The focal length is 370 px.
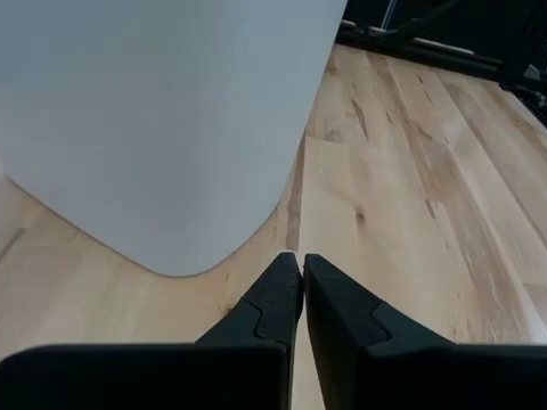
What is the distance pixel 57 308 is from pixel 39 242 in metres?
0.050

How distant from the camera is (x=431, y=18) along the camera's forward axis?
26.17 inches

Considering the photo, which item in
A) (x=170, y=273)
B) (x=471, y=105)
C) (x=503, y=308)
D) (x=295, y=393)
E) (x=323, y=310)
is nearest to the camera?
(x=323, y=310)

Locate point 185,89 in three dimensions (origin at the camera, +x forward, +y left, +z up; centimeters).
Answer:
(13.3, 3.2, 4.2)

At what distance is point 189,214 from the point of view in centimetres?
18.6

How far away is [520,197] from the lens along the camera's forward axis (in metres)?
0.371

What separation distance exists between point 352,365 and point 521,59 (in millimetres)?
777

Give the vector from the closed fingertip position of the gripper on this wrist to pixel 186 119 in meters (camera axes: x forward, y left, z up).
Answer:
(0.034, 0.043, 0.054)

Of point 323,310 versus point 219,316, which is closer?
point 323,310

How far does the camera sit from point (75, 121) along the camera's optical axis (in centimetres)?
17.3

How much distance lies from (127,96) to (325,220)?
0.592 feet

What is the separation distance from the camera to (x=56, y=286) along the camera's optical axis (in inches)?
7.93

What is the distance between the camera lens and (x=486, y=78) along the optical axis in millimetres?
647

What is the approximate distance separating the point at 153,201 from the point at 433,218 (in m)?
0.239

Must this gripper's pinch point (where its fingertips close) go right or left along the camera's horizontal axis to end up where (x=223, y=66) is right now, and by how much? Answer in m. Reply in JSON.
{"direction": "left", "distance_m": 0.027}

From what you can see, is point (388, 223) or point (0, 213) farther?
point (388, 223)

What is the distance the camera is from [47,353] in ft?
0.112

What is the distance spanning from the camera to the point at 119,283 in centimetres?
21.0

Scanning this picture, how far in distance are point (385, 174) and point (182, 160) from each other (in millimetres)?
240

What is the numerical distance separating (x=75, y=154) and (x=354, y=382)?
181 mm

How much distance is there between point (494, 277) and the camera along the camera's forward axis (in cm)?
27.8

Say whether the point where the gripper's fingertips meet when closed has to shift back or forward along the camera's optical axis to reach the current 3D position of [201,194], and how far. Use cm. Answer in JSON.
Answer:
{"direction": "forward", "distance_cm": 6.7}

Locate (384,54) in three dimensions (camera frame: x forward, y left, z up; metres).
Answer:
(0.622, -0.187, 0.254)

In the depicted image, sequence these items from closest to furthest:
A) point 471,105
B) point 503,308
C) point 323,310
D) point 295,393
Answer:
point 323,310 → point 295,393 → point 503,308 → point 471,105

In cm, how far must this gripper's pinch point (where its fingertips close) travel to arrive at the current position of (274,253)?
14.2

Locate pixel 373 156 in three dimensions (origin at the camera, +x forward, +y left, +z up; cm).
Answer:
(37.0, -9.9, 4.8)

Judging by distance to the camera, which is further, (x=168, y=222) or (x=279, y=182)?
(x=279, y=182)
